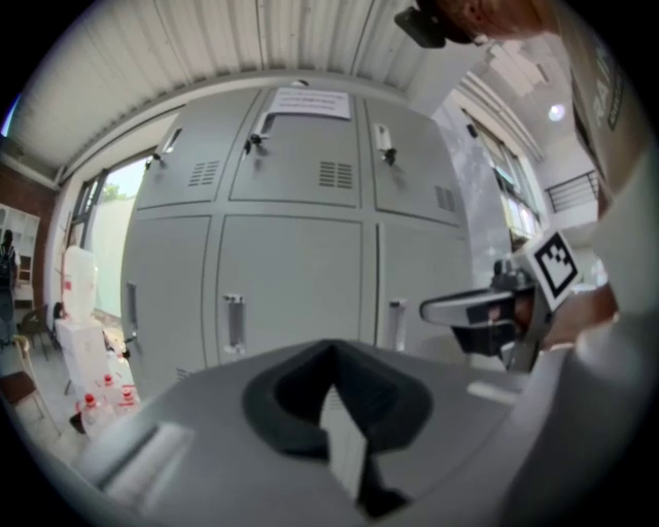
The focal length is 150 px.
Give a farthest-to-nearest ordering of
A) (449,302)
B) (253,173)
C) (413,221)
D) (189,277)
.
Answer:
1. (413,221)
2. (253,173)
3. (189,277)
4. (449,302)

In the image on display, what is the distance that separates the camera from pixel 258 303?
0.804 ft

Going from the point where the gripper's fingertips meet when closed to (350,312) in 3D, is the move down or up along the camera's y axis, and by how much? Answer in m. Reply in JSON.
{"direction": "down", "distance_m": 0.033}

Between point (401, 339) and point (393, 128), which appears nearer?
point (401, 339)

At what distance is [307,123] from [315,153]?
111mm

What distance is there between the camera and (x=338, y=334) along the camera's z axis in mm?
259

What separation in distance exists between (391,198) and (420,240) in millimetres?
108

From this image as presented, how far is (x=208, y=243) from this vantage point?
0.240 meters

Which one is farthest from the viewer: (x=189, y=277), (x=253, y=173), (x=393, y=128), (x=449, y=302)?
(x=393, y=128)

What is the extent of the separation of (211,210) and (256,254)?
0.135 meters

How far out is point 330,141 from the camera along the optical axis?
297 millimetres

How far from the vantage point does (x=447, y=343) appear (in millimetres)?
286

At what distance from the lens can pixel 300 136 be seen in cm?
28.9

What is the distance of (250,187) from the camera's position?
0.262 metres

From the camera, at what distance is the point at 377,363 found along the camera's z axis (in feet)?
0.231

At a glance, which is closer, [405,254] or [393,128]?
[405,254]

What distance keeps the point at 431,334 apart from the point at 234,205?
1.561ft

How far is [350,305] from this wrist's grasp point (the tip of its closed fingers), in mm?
161

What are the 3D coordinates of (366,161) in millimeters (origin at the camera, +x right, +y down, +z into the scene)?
(78, -232, 304)

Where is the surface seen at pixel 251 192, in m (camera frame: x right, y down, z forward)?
(-0.152, -0.137, 0.261)

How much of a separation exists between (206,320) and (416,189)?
0.517m

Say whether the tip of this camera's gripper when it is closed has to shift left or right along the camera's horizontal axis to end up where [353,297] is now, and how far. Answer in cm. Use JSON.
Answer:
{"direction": "right", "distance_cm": 3.2}

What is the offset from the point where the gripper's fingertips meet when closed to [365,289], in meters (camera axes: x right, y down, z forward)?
(0.053, -0.007, 0.164)

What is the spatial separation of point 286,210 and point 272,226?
4.0cm

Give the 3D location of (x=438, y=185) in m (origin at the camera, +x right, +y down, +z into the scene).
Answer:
(0.279, -0.206, 0.331)

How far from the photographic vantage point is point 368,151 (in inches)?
12.14

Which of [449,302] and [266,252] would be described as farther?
[266,252]
